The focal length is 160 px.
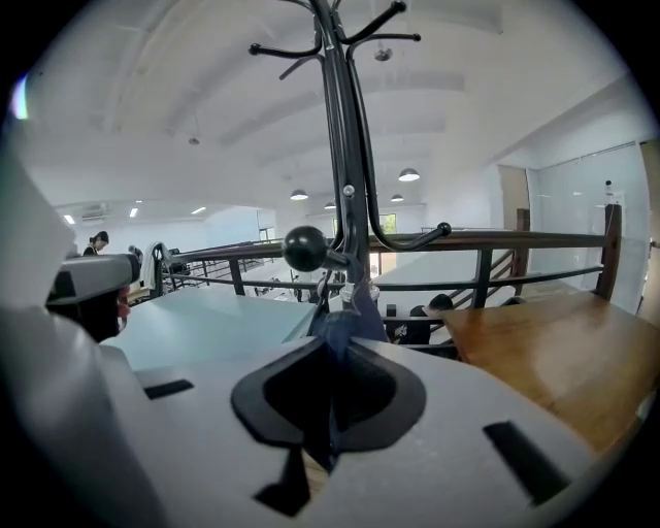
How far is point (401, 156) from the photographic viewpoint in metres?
4.114

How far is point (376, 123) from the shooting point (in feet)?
9.449

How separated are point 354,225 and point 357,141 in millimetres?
109

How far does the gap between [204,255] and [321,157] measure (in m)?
4.726

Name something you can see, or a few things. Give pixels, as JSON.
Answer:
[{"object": "blue fabric", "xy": [349, 322]}]

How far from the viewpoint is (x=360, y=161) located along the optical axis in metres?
0.172

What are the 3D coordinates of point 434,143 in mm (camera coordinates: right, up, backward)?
(2921, 3267, -3297)

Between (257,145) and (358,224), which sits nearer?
(358,224)

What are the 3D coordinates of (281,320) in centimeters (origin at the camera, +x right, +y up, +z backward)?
(-20.2, -24.5, -58.4)

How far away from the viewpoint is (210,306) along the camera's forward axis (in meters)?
0.721

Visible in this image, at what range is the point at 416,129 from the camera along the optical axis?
2.909 m

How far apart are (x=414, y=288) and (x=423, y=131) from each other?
178.52 inches

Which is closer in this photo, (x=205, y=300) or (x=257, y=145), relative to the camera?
(x=205, y=300)

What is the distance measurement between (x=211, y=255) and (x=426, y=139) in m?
5.237

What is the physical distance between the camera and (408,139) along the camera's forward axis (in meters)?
3.342

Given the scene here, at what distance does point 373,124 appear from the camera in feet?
9.591

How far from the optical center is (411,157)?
13.413 feet
